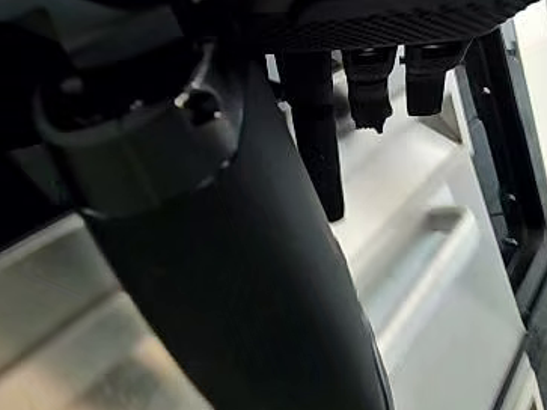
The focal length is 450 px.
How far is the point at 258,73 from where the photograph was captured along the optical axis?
0.07m

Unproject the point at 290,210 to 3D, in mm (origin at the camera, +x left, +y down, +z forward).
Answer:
(-3, 1, 69)

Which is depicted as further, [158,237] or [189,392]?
[189,392]

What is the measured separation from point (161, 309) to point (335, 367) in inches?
1.17

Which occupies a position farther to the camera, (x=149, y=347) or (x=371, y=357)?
(x=149, y=347)

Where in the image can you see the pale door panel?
[430,249]

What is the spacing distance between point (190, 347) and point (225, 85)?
0.04 m

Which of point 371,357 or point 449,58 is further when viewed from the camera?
point 449,58

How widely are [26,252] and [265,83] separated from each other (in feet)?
0.31

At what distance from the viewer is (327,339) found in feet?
0.24

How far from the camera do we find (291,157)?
71 millimetres

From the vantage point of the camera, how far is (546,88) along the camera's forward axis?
0.41 metres

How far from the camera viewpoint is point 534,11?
1.295 feet

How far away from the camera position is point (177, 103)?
0.187 ft

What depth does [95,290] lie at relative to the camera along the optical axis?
13.8cm

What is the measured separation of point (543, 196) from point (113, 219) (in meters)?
0.42

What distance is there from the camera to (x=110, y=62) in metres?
0.06

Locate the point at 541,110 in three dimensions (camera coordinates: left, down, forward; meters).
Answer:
(-0.253, -0.089, 0.399)
